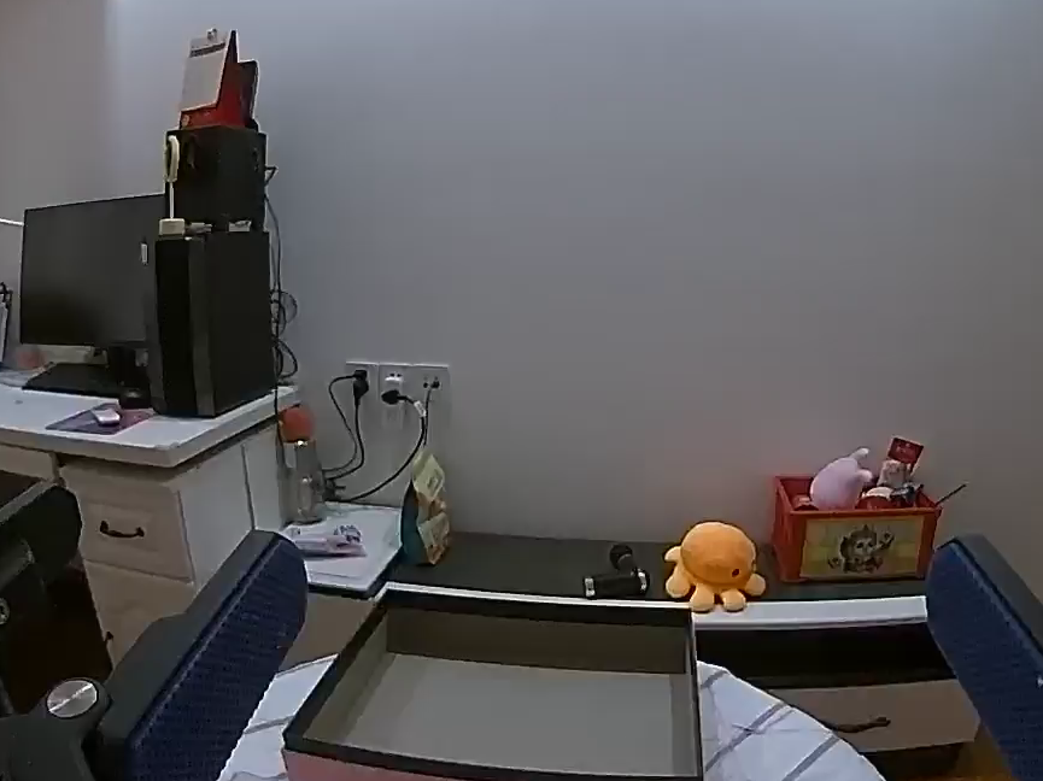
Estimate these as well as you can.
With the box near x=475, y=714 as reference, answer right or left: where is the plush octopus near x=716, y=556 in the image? right
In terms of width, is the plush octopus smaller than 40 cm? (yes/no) yes
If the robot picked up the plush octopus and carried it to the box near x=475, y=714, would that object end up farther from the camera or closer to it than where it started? closer
